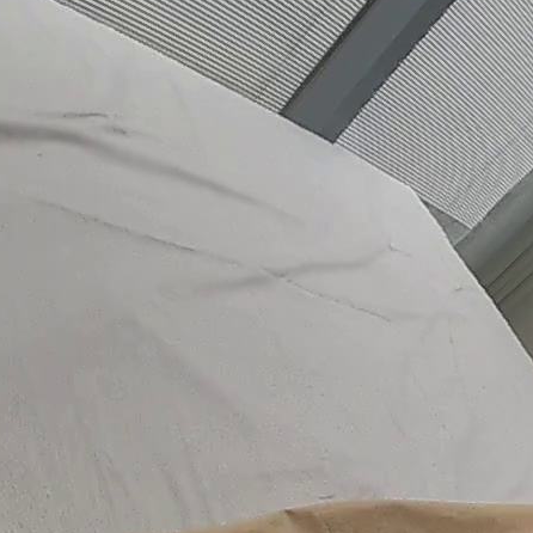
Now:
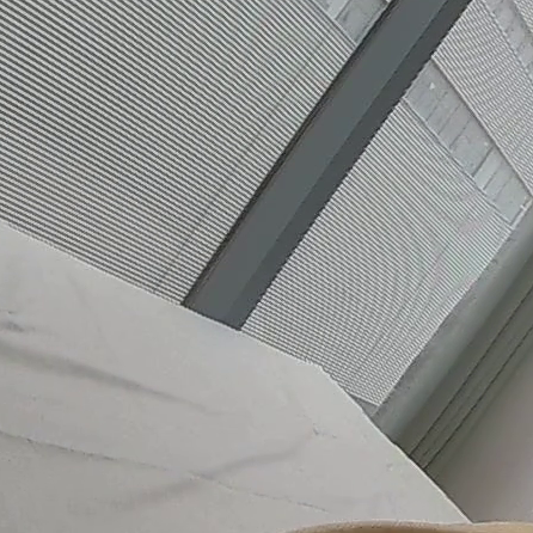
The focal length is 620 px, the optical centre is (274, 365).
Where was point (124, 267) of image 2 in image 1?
[228, 69]
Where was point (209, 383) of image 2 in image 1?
[294, 191]
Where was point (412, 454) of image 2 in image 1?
[490, 282]
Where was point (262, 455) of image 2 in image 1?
[332, 262]
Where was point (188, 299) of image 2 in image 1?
[291, 102]
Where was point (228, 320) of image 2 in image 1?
[327, 130]
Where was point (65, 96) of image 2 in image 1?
out of view
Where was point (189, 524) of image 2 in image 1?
[255, 311]
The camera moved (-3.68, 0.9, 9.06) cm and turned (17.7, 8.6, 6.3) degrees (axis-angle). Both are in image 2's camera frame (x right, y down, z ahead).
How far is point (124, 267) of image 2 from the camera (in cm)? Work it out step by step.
In image 1: (228, 69)
Lens distortion: too large to triangulate
Estimated depth: about 140.8 cm
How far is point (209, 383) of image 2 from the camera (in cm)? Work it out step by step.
In image 1: (294, 191)
Lens distortion: small
Corrected for the turn = (294, 191) rotated by (-17.7, -8.6, -6.3) degrees = (193, 390)
Disparity in x = 193 - 209 = -16 px
Pixels from centre = 193 - 274 = -81 px
Depth = (focal length * move right - pixels from centre * move ahead) / disparity = (620 * (-3.68) - (-81) * 9.06) / (-16) = (-2281.6 - (-733.86)) / (-16) = -1547.74 / (-16) = 96.7 cm
